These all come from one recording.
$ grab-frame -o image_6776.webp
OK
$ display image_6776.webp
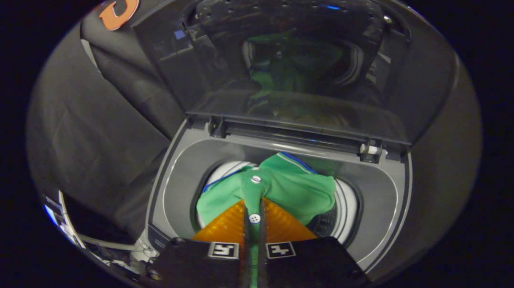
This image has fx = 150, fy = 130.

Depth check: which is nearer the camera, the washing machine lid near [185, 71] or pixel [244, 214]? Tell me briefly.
Should be pixel [244, 214].
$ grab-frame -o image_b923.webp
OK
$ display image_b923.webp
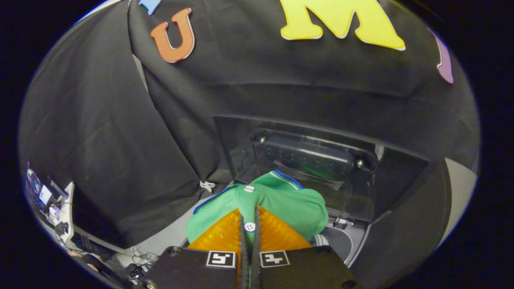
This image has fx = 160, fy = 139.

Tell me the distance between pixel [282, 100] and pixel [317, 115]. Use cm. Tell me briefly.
About 13.6 centimetres.
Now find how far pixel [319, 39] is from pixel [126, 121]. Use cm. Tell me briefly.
approx 105.0 centimetres
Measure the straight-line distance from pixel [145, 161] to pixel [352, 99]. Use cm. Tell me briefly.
119.0 centimetres
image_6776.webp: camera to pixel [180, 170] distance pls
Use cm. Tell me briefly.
Maybe 20.0 centimetres.
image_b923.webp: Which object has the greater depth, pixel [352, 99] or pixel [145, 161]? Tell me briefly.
Pixel [145, 161] is the farther one.
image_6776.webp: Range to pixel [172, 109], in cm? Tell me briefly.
Depth: 82.1 centimetres.
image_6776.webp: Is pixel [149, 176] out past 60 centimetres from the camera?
Yes.
